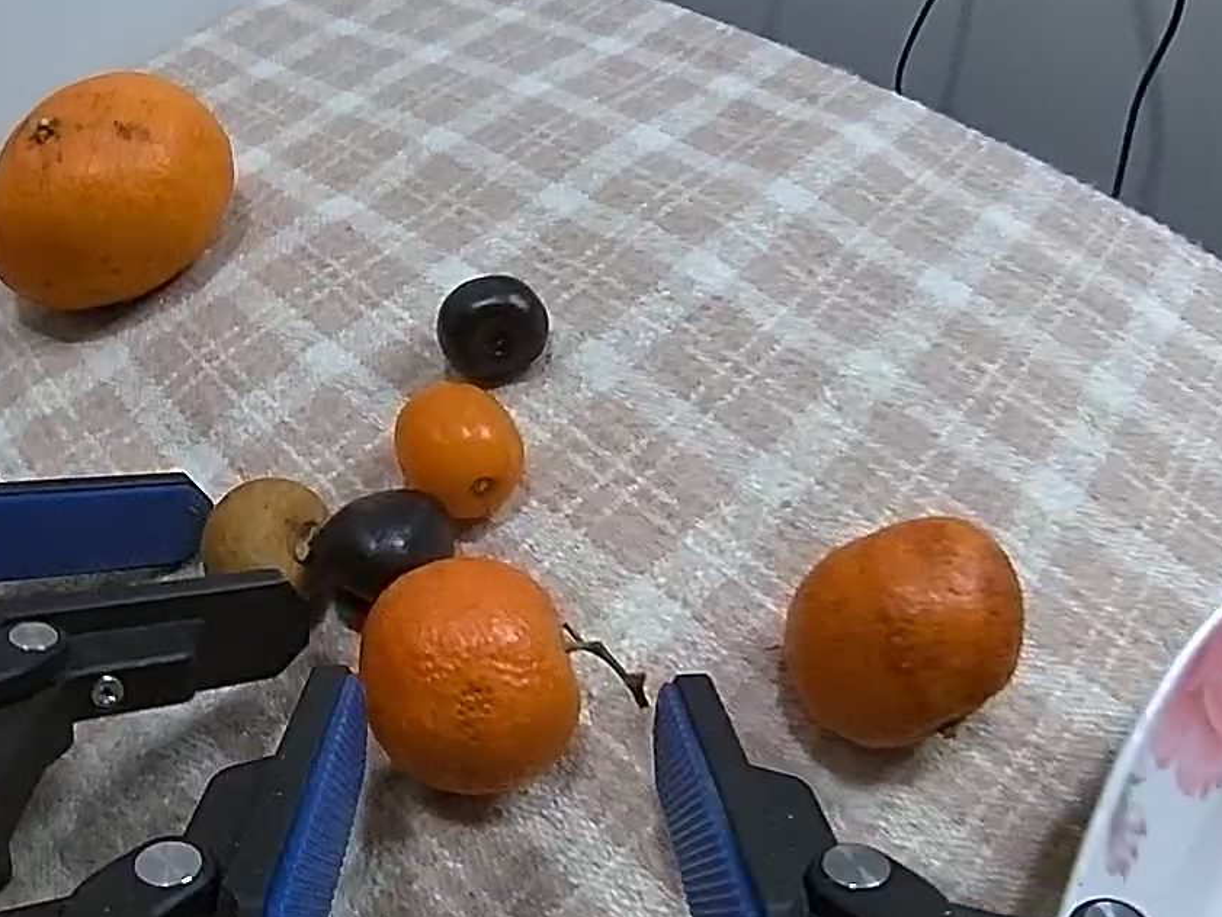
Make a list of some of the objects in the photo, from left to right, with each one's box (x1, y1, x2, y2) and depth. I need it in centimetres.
- dark purple fruit: [304, 488, 456, 605], 15.3 cm
- large orange fruit: [357, 558, 581, 796], 12.3 cm
- large orange fruit: [392, 381, 525, 522], 16.6 cm
- dark purple fruit: [437, 275, 549, 388], 18.9 cm
- large orange fruit: [783, 516, 1024, 748], 11.7 cm

